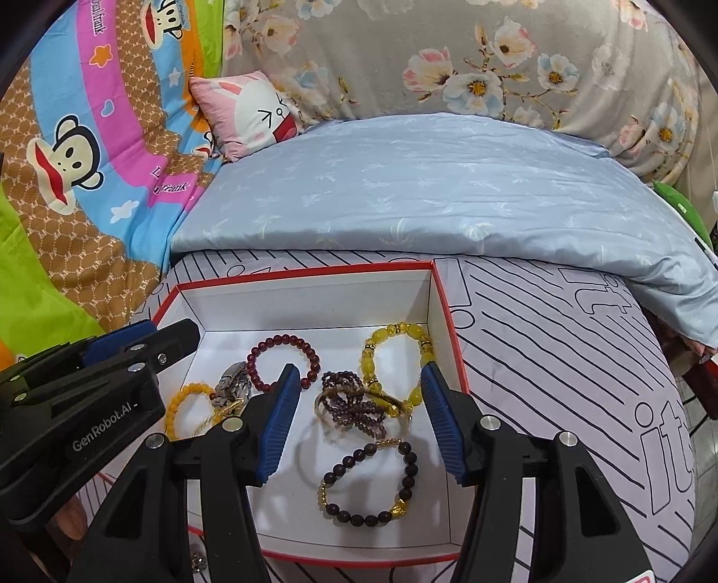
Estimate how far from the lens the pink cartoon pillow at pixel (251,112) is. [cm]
68.6
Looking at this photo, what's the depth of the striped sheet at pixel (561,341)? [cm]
19.9
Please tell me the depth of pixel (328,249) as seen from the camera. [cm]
33.1
